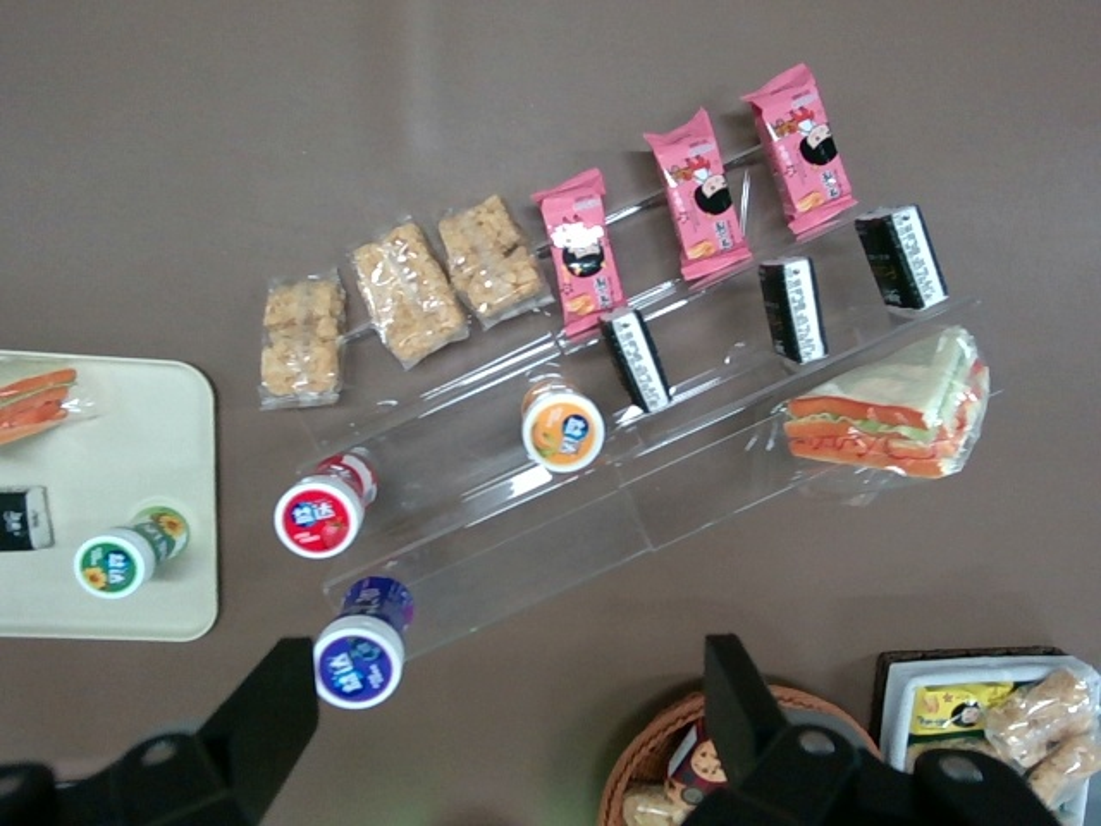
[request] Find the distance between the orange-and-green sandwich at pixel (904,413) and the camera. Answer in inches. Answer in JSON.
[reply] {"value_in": 15.1}
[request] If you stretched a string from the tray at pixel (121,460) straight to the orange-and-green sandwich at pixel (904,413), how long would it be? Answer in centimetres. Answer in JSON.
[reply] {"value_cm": 63.5}
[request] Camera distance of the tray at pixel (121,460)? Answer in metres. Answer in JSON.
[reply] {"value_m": 0.595}
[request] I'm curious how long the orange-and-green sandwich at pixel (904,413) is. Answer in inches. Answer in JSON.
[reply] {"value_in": 4.8}
